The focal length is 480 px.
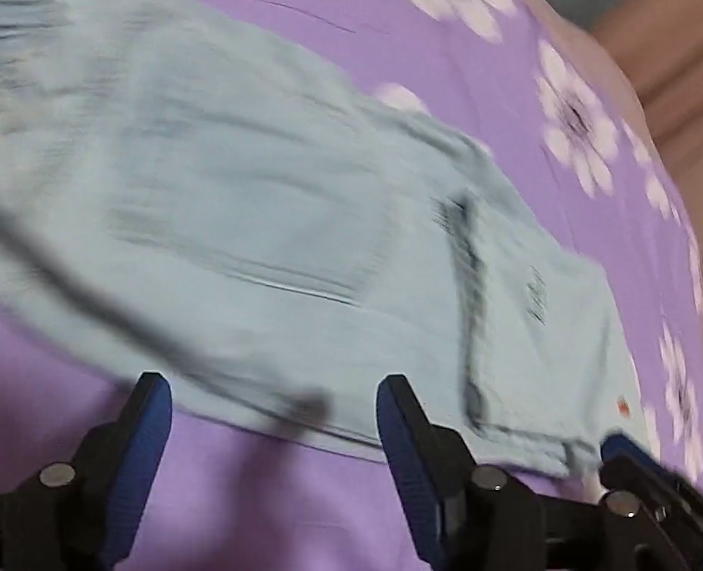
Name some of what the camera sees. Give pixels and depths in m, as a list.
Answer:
- pants [248, 209]: 0.168 m

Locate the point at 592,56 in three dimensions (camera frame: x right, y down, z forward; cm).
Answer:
(67.9, -59.8, 105.6)

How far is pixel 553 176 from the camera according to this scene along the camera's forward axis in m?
0.490

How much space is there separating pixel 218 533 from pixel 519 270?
0.839 ft

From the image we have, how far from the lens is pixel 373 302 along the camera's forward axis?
195 millimetres

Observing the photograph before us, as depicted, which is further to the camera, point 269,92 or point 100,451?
point 269,92

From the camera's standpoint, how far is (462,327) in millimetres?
236

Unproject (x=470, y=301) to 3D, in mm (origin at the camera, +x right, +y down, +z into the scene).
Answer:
(65, 9, 251)

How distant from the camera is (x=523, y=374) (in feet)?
0.851

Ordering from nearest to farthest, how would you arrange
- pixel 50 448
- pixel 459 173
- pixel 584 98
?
1. pixel 50 448
2. pixel 459 173
3. pixel 584 98

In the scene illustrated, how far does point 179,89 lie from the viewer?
0.543ft

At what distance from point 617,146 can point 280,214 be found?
28.44 inches

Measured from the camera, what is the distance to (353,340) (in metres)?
0.178

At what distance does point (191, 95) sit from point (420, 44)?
0.317m

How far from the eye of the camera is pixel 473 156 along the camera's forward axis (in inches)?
11.61

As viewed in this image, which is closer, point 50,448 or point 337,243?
point 50,448

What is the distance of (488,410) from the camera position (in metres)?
0.222

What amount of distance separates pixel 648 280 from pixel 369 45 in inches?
22.10
